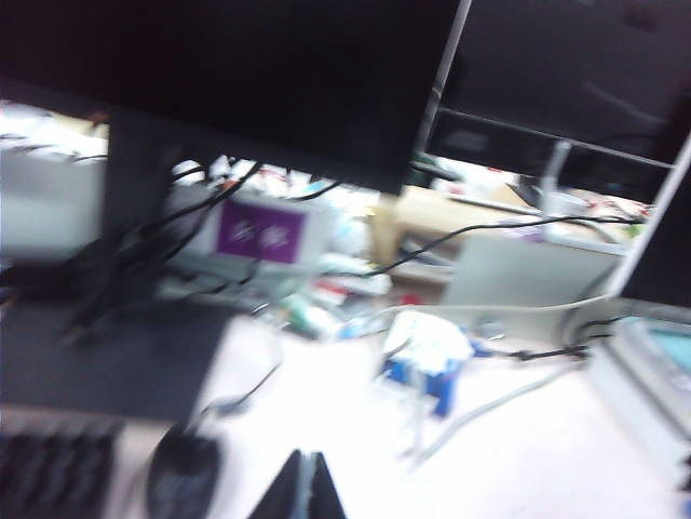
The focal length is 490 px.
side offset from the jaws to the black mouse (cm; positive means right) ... -13.6
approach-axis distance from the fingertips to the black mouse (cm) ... 21.7
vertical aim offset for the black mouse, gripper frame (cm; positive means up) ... -27.2
